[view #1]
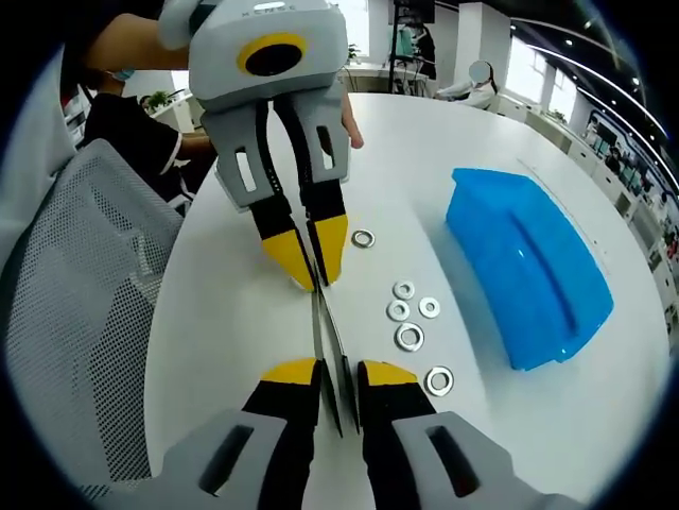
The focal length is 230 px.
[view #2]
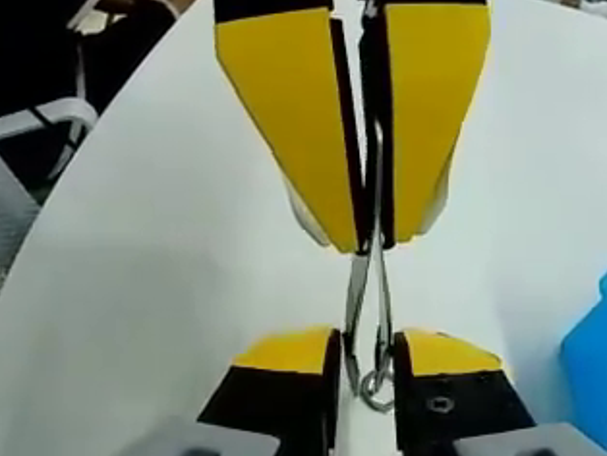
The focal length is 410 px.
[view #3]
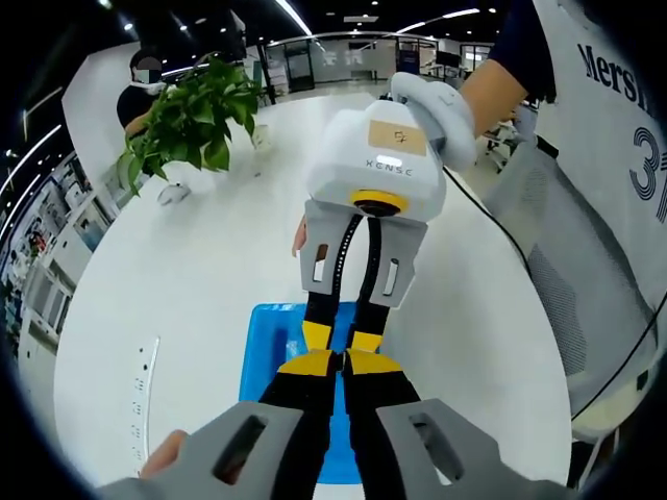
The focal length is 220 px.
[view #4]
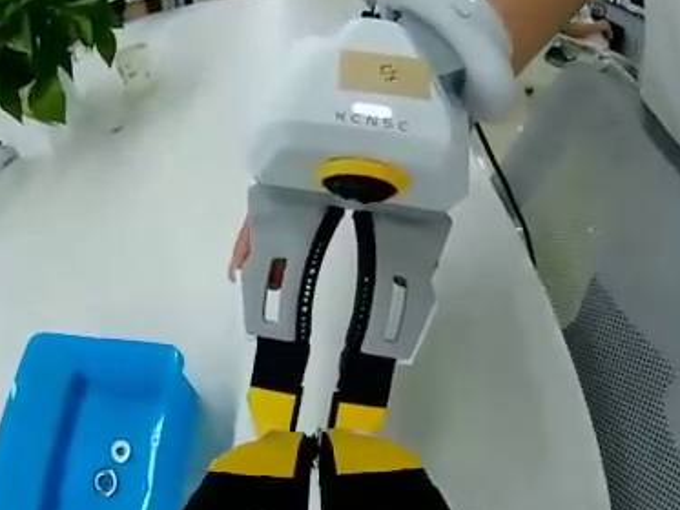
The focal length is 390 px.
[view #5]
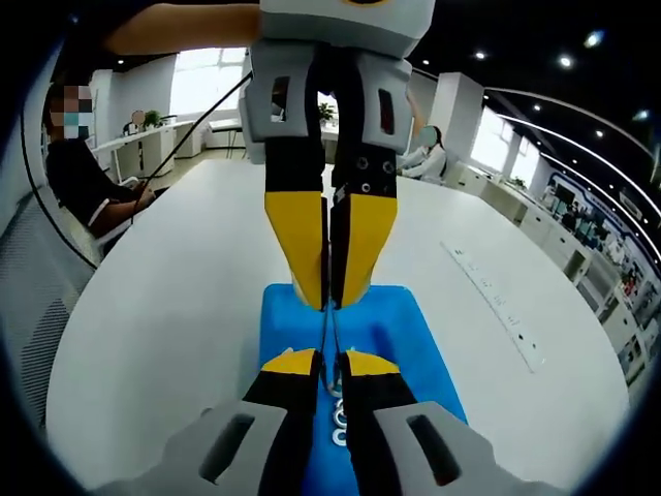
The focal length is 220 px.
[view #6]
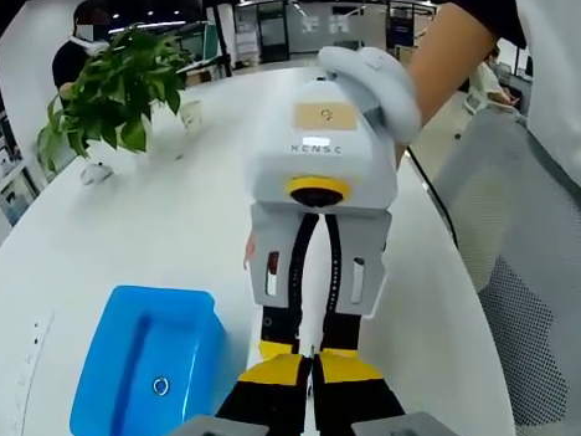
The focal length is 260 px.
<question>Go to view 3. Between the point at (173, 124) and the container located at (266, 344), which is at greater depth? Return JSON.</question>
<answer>{"answer": "point at (173, 124)"}</answer>
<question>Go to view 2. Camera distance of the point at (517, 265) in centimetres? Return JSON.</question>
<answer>{"answer_cm": 19.3}</answer>
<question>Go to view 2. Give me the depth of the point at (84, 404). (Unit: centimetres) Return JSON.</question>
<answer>{"answer_cm": 14.0}</answer>
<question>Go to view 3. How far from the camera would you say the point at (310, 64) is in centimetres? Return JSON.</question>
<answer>{"answer_cm": 422.9}</answer>
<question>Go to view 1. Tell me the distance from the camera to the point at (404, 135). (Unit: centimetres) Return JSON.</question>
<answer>{"answer_cm": 32.7}</answer>
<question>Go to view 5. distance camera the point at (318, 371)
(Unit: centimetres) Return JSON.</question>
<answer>{"answer_cm": 9.2}</answer>
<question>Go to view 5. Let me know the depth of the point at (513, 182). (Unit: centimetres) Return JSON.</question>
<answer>{"answer_cm": 367.6}</answer>
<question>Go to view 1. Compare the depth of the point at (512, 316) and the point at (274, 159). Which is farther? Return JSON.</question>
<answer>{"answer": "point at (274, 159)"}</answer>
